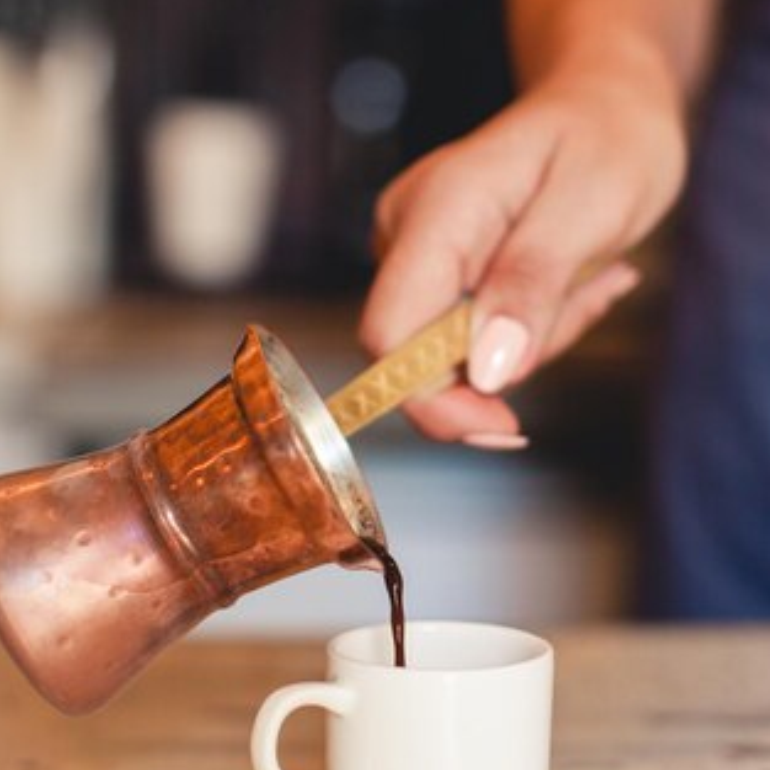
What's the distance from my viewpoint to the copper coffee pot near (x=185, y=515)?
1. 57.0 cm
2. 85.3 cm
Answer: 2
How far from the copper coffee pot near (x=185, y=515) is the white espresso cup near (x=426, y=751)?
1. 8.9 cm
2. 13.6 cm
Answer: 1
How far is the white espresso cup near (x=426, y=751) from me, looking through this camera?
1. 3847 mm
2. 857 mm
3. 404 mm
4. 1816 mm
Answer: 2
